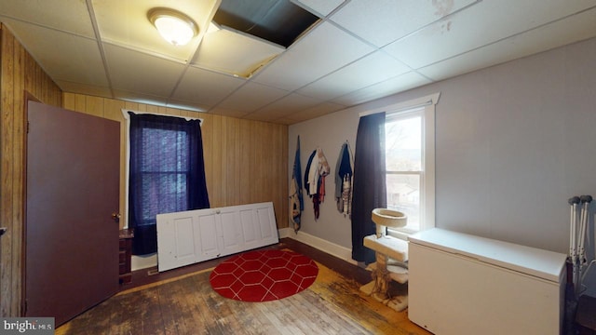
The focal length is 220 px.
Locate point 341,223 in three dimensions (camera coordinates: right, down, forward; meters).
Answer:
(0.69, 0.90, 3.45)

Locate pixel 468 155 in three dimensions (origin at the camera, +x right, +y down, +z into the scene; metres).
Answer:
(1.66, -0.11, 2.11)

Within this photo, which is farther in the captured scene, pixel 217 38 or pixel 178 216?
pixel 178 216

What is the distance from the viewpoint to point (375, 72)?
2.08m

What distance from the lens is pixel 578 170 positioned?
5.20 ft

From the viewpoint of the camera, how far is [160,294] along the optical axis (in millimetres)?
2432

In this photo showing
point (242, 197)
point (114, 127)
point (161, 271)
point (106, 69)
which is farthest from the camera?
point (242, 197)

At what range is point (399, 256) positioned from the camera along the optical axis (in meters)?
2.16

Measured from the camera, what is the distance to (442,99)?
229 centimetres

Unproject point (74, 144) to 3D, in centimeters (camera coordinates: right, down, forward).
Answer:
(-216, -22, 210)

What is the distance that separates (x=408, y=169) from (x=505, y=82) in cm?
118

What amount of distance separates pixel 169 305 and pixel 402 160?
3086mm

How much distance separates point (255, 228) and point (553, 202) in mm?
3653

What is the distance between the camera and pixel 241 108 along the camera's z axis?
10.9 ft

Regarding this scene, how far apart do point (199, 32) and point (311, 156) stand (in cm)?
265

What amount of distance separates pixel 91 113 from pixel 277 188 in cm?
303

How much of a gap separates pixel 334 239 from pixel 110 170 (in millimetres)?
3137

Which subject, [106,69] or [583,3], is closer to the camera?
[583,3]

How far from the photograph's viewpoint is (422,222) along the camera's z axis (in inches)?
98.2

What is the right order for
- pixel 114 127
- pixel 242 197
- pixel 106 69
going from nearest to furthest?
pixel 106 69
pixel 114 127
pixel 242 197

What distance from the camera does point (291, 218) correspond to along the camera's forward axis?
4395 mm

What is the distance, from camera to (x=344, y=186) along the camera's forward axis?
324 cm

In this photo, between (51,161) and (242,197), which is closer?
(51,161)
